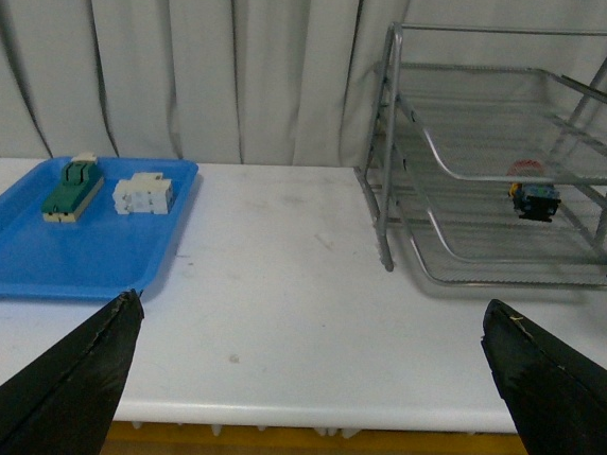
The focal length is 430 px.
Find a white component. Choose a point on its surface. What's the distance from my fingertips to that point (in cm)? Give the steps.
Where the fingertips would meet: at (304, 295), depth ≈ 10.2 cm
White component: at (143, 195), depth ≈ 58.9 cm
Ahead = object depth - fingertip depth = 58.9 - 10.2 = 48.7 cm
Right of the fingertips ≈ -18.0 cm
Down from the fingertips ≈ -3.7 cm
Straight-line distance = sqrt(ahead^2 + right^2 + down^2) = sqrt(48.7^2 + (-18.0)^2 + (-3.7)^2) = 52.1 cm
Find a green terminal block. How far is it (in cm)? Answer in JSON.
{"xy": [71, 193], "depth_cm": 59.9}
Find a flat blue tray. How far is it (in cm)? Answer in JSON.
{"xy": [33, 254], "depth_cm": 53.1}
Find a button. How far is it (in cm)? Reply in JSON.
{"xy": [534, 202], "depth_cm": 52.2}
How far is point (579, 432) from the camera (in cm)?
7.2
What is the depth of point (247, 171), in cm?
73.3
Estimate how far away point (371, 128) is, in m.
0.682
